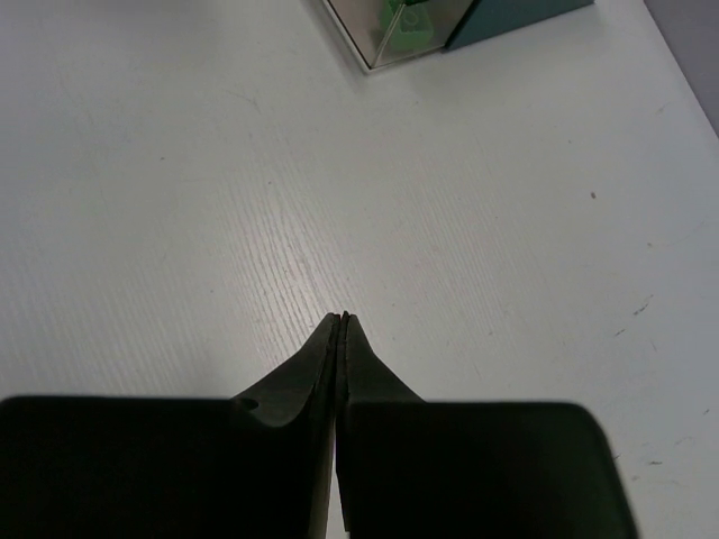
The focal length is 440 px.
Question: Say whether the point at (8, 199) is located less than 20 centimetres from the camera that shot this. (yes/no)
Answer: no

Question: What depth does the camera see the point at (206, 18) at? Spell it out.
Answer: thirty-three centimetres

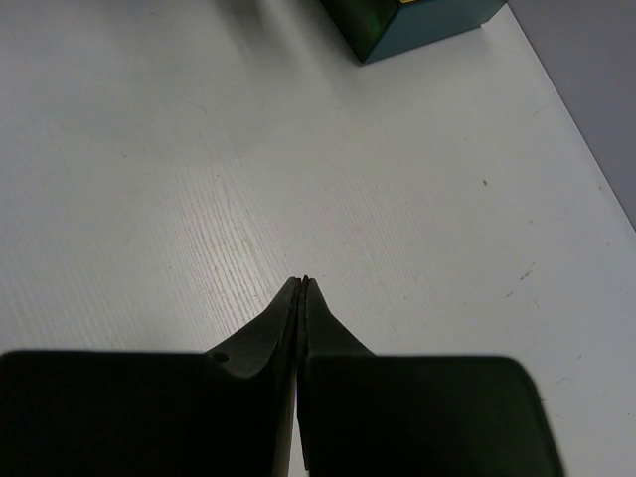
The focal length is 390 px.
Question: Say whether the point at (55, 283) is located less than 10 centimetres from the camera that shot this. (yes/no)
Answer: no

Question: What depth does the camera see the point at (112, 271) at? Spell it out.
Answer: twenty-eight centimetres

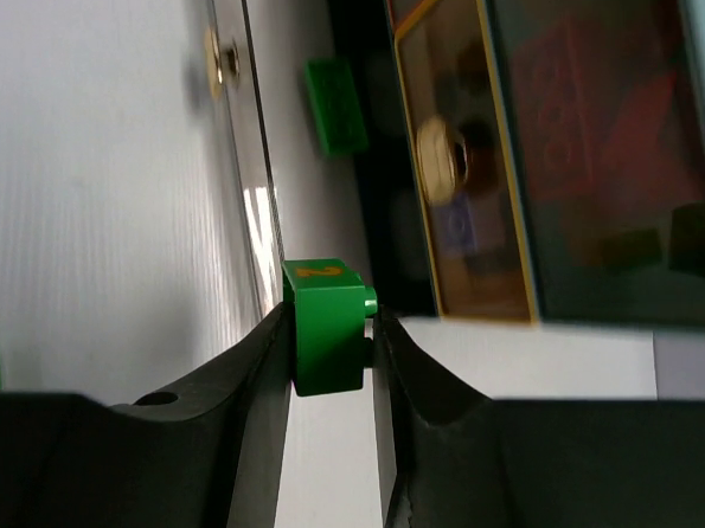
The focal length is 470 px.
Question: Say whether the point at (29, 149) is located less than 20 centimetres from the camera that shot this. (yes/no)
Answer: no

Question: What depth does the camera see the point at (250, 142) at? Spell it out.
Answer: thirty-one centimetres

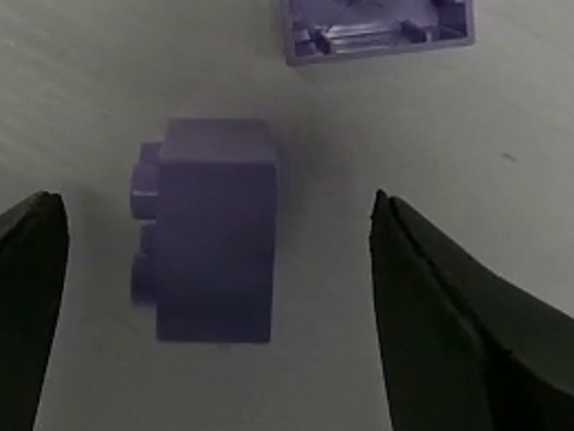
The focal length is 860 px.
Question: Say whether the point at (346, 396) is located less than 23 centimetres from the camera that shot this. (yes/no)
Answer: yes

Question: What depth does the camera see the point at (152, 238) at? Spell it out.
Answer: fourteen centimetres

